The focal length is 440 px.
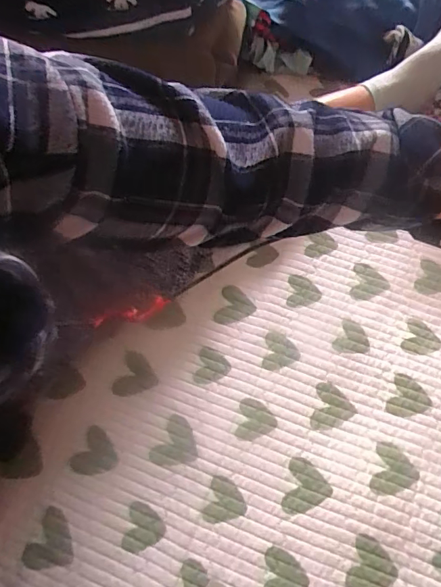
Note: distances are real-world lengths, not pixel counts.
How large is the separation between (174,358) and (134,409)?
7.1 centimetres

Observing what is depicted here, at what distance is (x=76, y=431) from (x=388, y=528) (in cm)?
35.2

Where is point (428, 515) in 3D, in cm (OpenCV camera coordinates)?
(21.8, 23.0, 46.5)

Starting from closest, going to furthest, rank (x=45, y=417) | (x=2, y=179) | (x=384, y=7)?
1. (x=2, y=179)
2. (x=45, y=417)
3. (x=384, y=7)

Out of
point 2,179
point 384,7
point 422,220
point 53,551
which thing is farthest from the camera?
point 384,7

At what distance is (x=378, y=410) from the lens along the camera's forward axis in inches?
20.16

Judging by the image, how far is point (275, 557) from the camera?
47.1 cm

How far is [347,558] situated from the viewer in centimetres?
46.2

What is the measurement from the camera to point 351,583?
1.499 feet

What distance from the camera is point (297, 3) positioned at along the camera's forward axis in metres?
0.647

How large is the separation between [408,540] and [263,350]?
245mm

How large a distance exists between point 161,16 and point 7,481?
1.778 ft

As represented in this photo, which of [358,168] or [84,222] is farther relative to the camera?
[358,168]

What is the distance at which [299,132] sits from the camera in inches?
9.44

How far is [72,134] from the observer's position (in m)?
0.183

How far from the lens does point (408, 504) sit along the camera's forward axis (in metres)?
0.470

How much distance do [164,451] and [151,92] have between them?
1.349 feet

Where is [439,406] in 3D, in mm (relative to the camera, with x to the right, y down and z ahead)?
(256, 130, 504)

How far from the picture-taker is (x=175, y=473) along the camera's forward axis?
20.15 inches

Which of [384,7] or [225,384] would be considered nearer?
[225,384]

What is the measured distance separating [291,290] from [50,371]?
305 millimetres

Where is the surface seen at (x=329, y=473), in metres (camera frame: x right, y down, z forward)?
(0.120, 0.192, 0.490)
